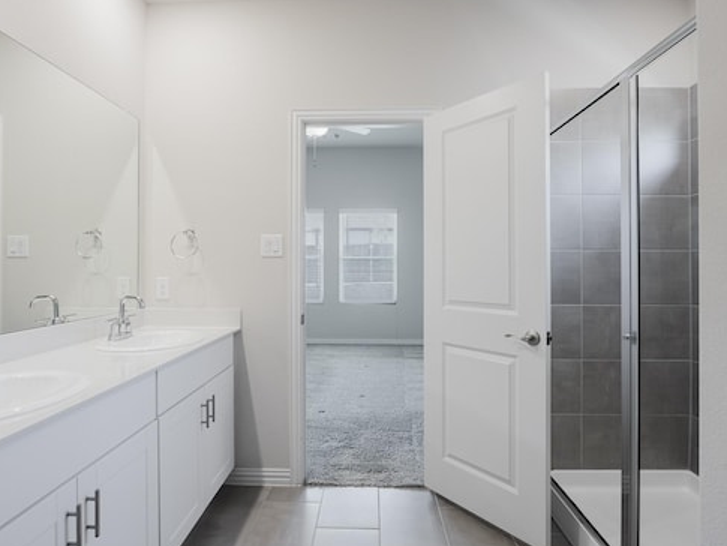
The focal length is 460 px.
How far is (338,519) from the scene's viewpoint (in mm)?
2174

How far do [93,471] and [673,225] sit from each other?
2.37 m

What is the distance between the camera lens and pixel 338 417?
3621 mm

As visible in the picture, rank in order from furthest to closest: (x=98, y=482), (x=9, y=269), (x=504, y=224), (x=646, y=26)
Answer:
1. (x=646, y=26)
2. (x=504, y=224)
3. (x=9, y=269)
4. (x=98, y=482)

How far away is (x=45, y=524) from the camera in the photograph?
1051mm

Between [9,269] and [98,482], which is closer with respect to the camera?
[98,482]

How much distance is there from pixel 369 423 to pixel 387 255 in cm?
369

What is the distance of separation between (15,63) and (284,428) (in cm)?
200

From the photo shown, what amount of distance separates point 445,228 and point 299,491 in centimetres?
156

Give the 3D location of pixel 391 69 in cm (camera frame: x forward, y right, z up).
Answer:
(250, 16, 111)

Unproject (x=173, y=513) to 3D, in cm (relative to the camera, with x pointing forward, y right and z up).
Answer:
(170, -69, -87)

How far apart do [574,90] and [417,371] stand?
355 cm

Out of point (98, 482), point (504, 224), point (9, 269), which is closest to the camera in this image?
point (98, 482)

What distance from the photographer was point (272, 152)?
251 cm

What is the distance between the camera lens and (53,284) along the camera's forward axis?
6.05ft

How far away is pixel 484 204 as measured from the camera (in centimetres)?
213

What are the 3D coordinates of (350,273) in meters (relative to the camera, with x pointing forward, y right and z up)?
(6.91, -0.20, -0.01)

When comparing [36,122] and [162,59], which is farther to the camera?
[162,59]

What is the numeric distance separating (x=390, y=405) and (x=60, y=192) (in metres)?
2.94

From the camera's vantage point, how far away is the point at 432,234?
2.38 meters

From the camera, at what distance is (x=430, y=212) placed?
2383mm

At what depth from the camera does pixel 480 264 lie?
2.14 meters

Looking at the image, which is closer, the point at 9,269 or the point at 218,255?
the point at 9,269
